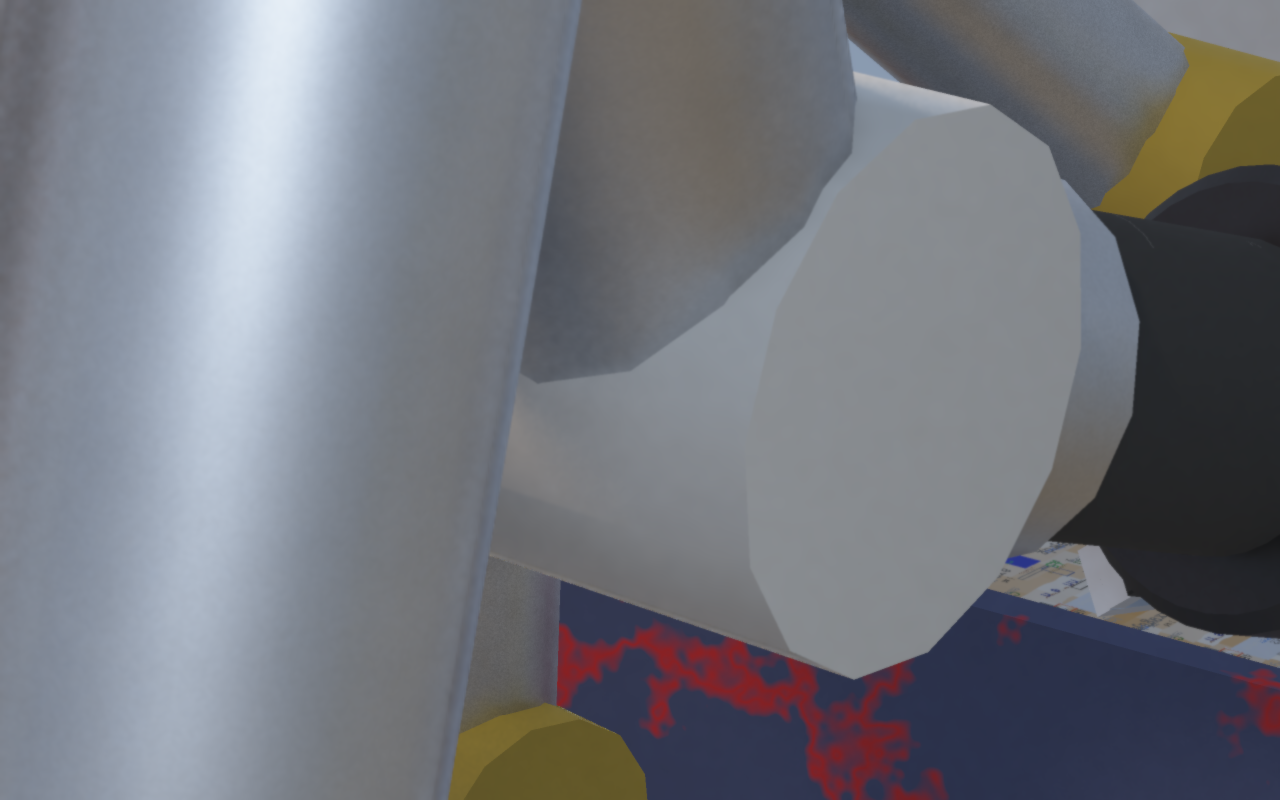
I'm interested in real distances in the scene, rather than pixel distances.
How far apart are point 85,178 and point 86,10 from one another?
1.8 cm

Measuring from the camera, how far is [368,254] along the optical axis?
0.466m

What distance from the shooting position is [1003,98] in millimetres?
1042

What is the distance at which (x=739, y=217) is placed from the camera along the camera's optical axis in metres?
0.587

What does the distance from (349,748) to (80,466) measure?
1.72 inches

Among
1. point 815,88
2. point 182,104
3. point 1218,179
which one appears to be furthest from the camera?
point 1218,179

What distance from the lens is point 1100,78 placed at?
1.045m

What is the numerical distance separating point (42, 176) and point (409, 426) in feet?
0.158

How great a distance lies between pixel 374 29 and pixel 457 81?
0.012 meters

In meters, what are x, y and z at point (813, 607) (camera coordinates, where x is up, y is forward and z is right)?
(-0.030, 0.620, 0.025)

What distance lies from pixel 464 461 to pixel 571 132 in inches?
3.51

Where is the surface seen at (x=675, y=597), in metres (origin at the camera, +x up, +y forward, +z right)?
(-0.028, 0.626, 0.005)

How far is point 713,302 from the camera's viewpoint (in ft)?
1.962

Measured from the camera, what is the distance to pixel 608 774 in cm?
104.1

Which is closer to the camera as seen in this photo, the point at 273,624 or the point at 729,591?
the point at 273,624

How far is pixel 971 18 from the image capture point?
1.026 metres

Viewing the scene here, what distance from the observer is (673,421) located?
0.603 metres

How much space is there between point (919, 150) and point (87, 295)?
0.178 meters

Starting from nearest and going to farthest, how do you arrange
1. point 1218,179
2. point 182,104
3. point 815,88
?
1. point 182,104
2. point 815,88
3. point 1218,179

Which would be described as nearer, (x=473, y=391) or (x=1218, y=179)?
(x=473, y=391)

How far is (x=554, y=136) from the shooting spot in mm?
492

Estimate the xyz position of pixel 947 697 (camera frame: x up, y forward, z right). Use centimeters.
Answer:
(-9.5, 138.0, 9.8)

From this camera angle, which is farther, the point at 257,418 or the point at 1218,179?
the point at 1218,179
